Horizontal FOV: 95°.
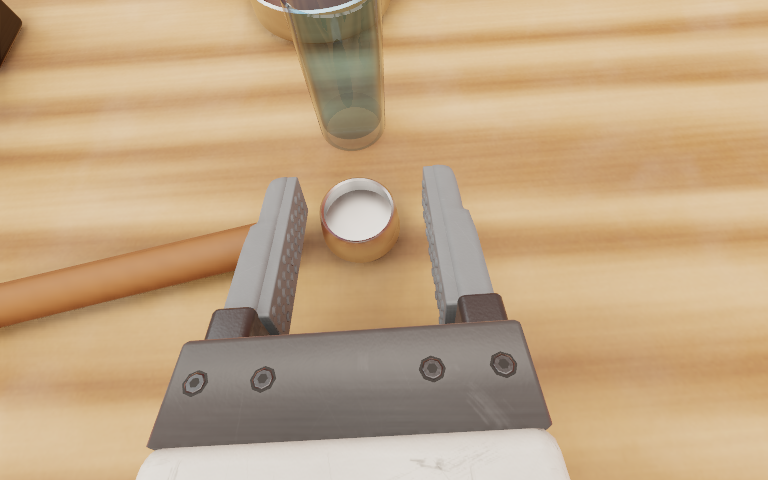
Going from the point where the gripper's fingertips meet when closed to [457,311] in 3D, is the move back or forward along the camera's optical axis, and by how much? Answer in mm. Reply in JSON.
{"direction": "back", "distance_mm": 42}

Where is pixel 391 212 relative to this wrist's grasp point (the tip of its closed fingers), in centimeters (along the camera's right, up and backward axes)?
(1.1, -0.7, -1.8)

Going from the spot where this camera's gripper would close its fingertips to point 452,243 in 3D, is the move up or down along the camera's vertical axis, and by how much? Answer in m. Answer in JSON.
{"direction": "down", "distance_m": 0.020}

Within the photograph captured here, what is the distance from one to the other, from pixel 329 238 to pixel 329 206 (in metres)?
0.02

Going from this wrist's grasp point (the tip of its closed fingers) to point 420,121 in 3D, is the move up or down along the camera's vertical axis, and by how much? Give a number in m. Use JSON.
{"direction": "up", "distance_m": 0.044}

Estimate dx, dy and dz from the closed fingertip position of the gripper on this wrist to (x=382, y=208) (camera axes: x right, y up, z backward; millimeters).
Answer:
(7, -5, -29)

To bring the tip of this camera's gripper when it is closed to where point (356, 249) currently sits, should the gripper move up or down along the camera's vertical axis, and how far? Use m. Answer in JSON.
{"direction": "down", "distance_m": 0.023}

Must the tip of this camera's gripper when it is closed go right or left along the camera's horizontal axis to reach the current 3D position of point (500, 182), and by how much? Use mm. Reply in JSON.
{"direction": "right", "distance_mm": 64}

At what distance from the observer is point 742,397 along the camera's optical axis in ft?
0.43

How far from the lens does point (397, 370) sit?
0.07 m

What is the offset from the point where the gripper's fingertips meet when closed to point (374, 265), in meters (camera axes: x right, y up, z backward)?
(0.004, -0.030, -0.028)

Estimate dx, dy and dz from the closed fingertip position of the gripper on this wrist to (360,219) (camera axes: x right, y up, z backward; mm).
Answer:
(-3, -10, -27)

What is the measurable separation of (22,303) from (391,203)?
5.95 inches

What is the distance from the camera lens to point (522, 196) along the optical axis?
0.17 metres

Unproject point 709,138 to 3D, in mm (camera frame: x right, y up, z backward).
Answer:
(163, 51, -177)

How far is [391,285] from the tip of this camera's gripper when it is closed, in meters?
0.05

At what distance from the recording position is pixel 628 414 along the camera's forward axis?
0.13 meters

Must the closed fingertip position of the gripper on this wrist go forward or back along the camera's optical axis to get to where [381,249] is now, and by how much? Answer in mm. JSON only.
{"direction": "forward", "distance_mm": 22}

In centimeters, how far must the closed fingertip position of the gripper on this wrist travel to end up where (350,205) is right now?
3.1
